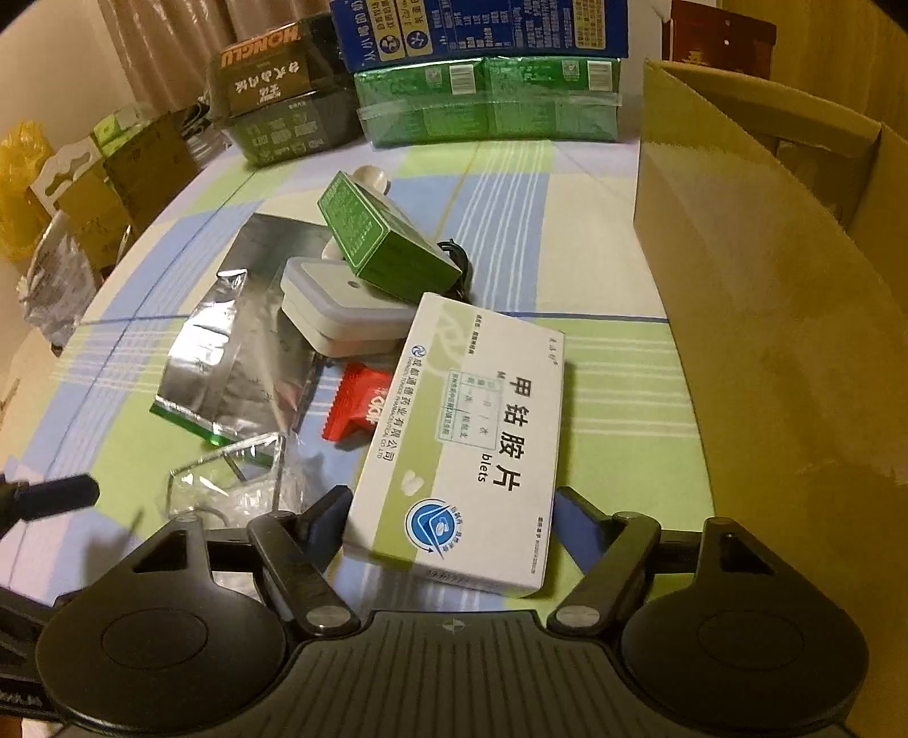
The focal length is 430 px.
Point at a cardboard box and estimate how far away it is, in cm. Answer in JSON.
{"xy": [455, 490], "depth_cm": 13.6}
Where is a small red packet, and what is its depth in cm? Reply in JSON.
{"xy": [361, 395], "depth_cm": 19.8}
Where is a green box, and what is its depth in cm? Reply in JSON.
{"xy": [424, 103], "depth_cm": 35.2}
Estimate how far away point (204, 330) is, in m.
0.202
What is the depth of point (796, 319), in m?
0.091
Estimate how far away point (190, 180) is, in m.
1.056
